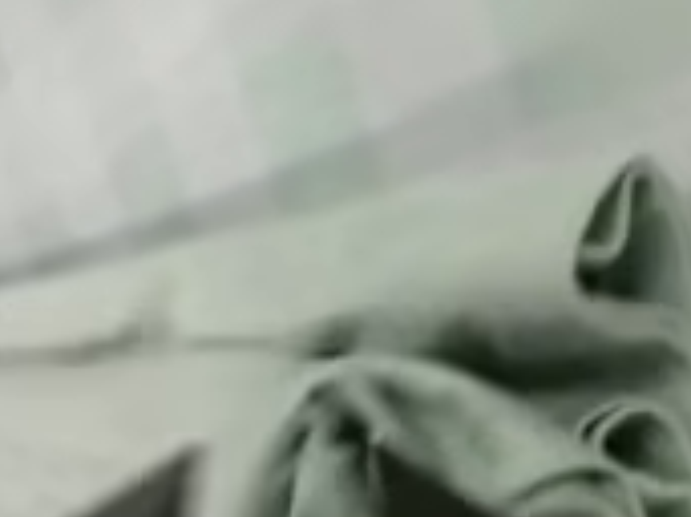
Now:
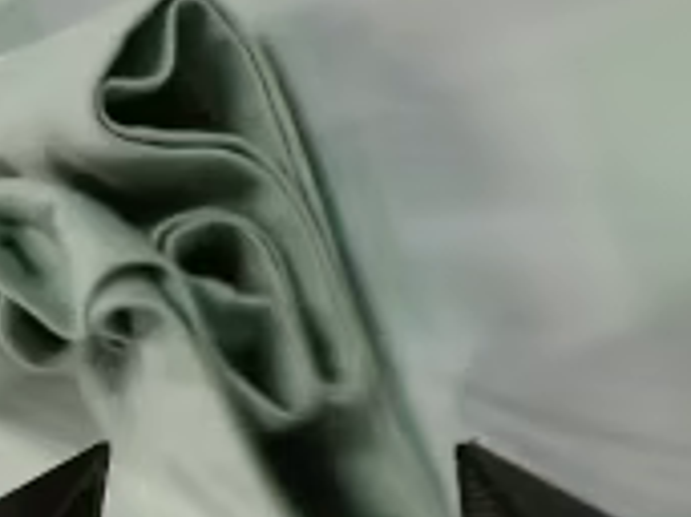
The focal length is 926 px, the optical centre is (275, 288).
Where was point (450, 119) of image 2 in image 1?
out of view
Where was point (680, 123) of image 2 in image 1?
out of view
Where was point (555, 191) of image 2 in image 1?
out of view
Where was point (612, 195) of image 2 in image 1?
out of view
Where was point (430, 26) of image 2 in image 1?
out of view
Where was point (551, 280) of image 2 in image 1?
out of view
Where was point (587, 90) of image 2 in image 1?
out of view
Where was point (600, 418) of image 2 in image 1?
out of view
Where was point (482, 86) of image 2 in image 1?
out of view
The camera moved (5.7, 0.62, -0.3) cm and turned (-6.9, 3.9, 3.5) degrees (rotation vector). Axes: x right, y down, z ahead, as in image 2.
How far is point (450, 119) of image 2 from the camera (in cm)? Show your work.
Same point in image 1: out of view, so can't triangulate
Depth by eye ≈ 16.4 cm
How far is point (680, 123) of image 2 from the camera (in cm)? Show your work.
Same point in image 1: out of view, so can't triangulate
Depth by eye ≈ 13.4 cm
